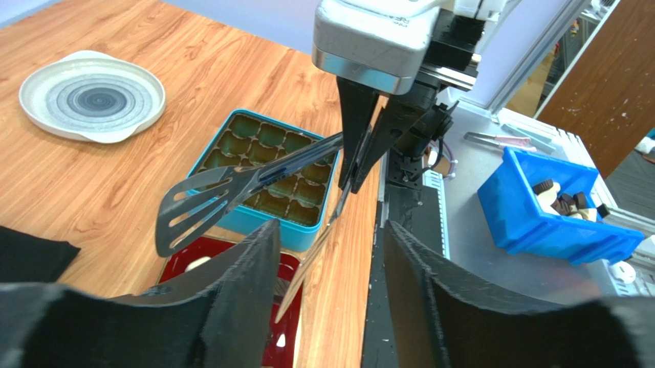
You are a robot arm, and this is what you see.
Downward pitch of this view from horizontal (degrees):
47°
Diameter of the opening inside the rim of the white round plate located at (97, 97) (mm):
181 millimeters
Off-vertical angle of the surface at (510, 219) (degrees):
1°
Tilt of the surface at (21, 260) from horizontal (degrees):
3°
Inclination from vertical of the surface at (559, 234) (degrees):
2°
